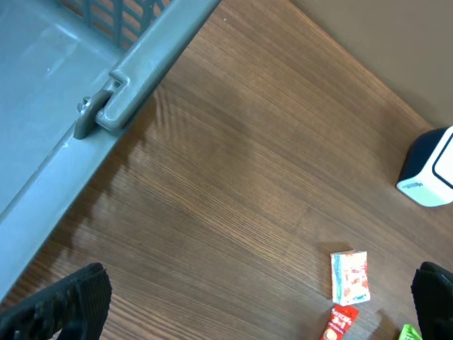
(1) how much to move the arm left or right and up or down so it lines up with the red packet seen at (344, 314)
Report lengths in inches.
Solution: right by 4.7; down by 12.4
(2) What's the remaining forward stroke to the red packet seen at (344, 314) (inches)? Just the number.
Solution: 9.4
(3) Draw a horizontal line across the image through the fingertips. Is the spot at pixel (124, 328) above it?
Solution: no
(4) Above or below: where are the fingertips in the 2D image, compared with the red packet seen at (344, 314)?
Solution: above
